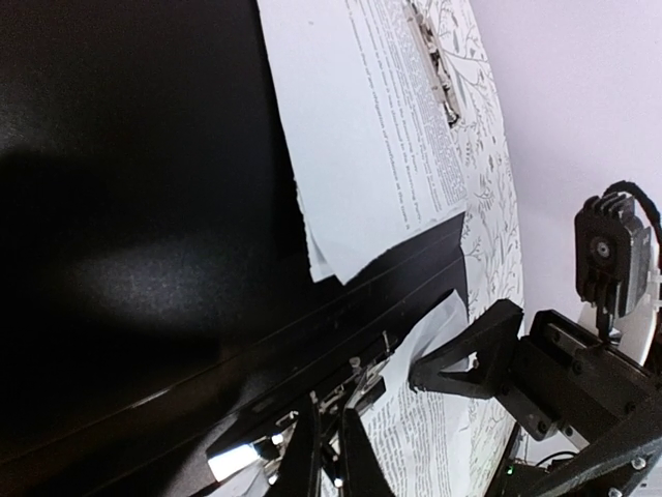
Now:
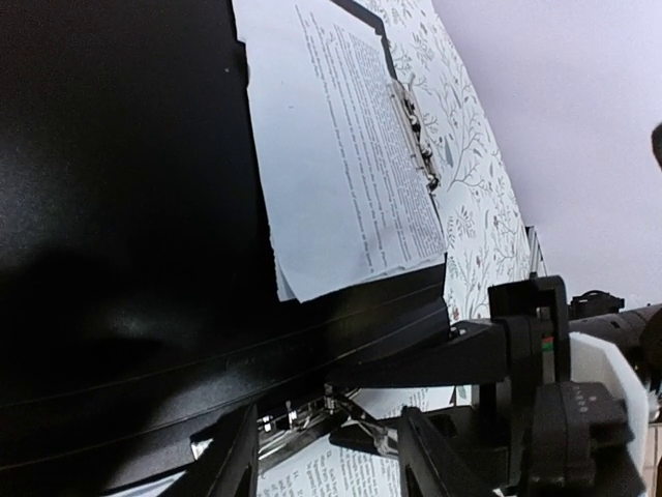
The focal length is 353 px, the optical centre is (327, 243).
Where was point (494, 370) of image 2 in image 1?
moved
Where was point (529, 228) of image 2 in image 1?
hidden
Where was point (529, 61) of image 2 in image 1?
hidden
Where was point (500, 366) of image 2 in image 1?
moved
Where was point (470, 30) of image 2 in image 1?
[534, 163]
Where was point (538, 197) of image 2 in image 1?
hidden
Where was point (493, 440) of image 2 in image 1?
moved
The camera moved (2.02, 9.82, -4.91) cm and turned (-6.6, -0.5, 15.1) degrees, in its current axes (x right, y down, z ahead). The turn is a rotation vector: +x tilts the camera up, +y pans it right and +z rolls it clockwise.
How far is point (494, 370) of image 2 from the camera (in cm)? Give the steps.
Match in image 1: it moved, so can't triangulate
Depth by eye: about 11.7 cm
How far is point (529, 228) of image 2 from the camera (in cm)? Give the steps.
Match in image 1: hidden, so can't triangulate
Depth by eye: about 58.2 cm
